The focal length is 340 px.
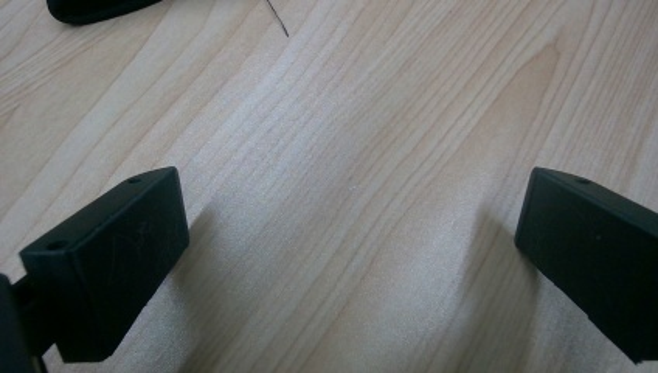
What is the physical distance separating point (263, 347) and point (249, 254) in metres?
0.024

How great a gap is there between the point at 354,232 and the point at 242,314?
0.037m

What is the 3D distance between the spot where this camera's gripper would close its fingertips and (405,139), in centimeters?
2.3

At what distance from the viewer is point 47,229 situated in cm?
9.5

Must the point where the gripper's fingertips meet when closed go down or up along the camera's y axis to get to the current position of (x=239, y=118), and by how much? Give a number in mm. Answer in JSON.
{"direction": "up", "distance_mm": 24}

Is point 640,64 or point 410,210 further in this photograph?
point 640,64

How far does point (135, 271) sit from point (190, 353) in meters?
0.032

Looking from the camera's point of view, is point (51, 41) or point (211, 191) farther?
point (51, 41)

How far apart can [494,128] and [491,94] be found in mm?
14

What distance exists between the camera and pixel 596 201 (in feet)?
0.212

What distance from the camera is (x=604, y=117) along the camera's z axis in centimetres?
11.2

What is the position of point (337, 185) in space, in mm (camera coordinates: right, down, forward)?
(2, 0, 101)

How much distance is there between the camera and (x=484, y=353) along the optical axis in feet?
0.277

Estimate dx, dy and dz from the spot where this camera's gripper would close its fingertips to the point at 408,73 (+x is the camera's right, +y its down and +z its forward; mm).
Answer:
(18, -41, 6)

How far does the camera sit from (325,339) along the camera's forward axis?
85 mm

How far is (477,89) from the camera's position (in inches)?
4.54

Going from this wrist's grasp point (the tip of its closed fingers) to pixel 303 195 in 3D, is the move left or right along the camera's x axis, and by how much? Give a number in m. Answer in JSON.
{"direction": "left", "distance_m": 0.018}

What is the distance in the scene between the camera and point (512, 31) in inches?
4.97

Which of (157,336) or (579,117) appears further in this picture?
(579,117)

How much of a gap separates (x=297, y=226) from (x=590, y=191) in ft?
0.227

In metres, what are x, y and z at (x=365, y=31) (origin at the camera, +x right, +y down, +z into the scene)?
(0.013, -0.058, 0.125)

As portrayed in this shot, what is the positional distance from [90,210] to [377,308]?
0.225 ft

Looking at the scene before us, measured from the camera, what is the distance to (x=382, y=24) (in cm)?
12.7

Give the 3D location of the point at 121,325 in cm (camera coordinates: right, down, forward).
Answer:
(-3.7, 2.5, 6.0)

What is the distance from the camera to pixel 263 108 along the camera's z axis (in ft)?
0.366
